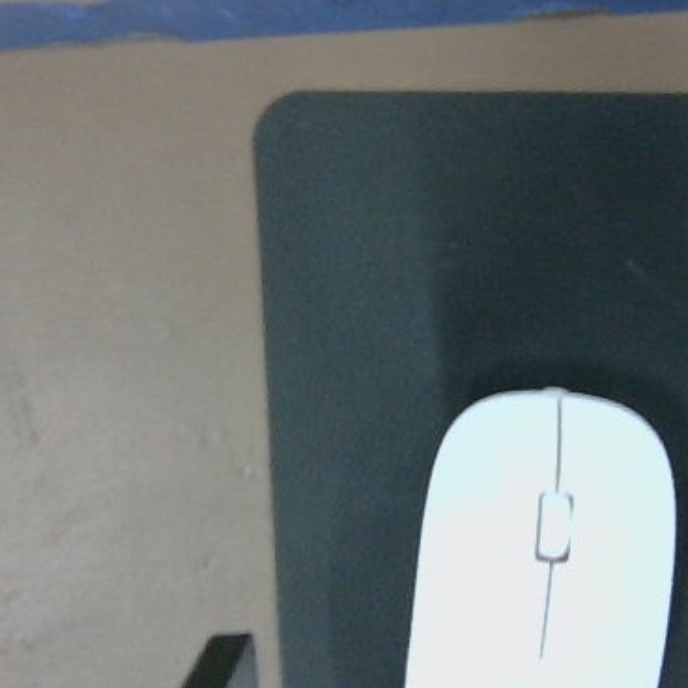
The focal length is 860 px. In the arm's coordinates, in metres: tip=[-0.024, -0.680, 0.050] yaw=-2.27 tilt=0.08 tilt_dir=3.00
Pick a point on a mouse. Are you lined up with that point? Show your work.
Mouse: pixel (544, 578)
Going straight down, the gripper lands at: (502, 585)
Offset right in the picture ≈ 0.009 m
Offset up in the picture ≈ 0.001 m
Picture right, in the arm's axes = (cos(yaw), sin(yaw)) = (cos(-2.27), sin(-2.27)) = (-0.644, -0.765)
Picture up, in the arm's axes = (-sin(yaw), cos(yaw)) = (0.765, -0.644)
Move = offset right × picture right + offset up × picture up = 0.009 × (-0.644, -0.765) + 0.001 × (0.765, -0.644) = (-0.005, -0.008) m
Goal = tip + move = (-0.024, -0.680) + (-0.005, -0.008) = (-0.029, -0.688) m
Length of the move = √((-0.005)² + (-0.008)²) = 0.009 m
Lined up (within 0.02 m)? 0.009 < 0.02, so yes
